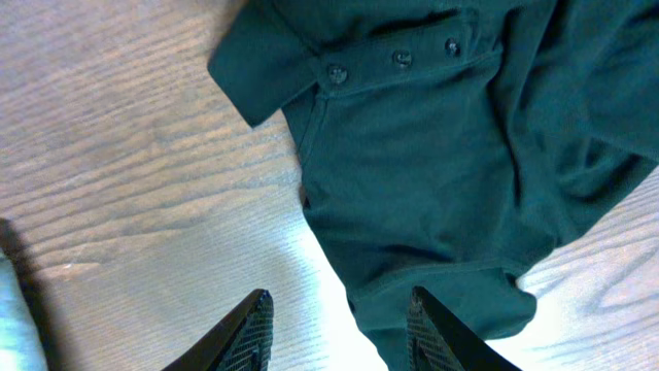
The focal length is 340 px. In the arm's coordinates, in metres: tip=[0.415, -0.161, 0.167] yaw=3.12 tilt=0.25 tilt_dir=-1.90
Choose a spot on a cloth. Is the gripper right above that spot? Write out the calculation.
Cloth: pixel (470, 106)
Going straight down, the gripper lands at: (315, 189)
Offset right in the picture ≈ 0.110 m
Offset up in the picture ≈ 0.058 m
Picture right, in the arm's axes = (cos(yaw), sin(yaw)) = (cos(3.12), sin(3.12)) = (-1.000, 0.022)
Picture up, in the arm's axes = (-sin(yaw), cos(yaw)) = (-0.022, -1.000)
Move = offset right × picture right + offset up × picture up = 0.110 × (-1.000, 0.022) + 0.058 × (-0.022, -1.000) = (-0.111, -0.056) m
Goal = tip + move = (0.415, -0.161) + (-0.111, -0.056) = (0.304, -0.217) m
Length of the move = √((-0.111)² + (-0.056)²) = 0.124 m
Lined up (within 0.02 m)? 0.124 ≥ 0.02, so no
